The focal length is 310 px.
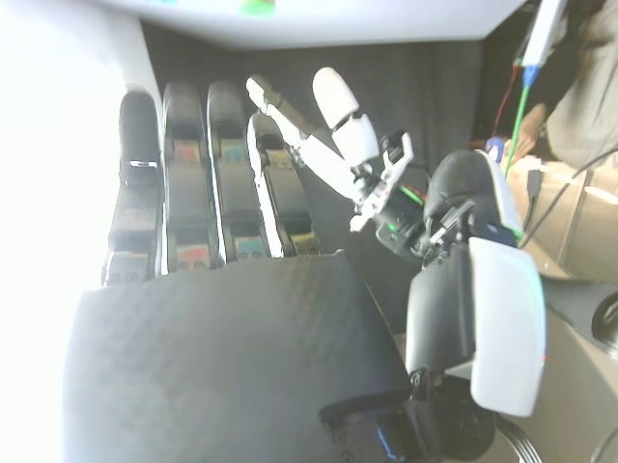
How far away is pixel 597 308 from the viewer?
1.332 feet
